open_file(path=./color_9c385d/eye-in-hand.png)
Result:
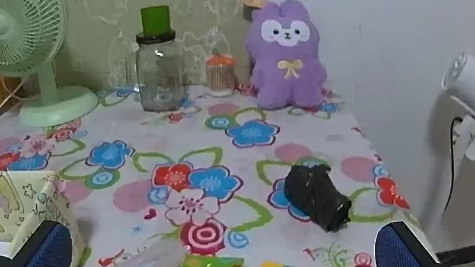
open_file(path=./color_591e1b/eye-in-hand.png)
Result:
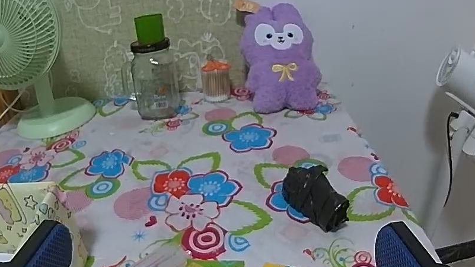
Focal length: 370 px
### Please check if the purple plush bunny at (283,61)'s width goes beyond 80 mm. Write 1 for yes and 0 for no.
1

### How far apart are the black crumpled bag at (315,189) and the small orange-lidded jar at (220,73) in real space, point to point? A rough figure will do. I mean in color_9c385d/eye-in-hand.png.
Around 371 mm.

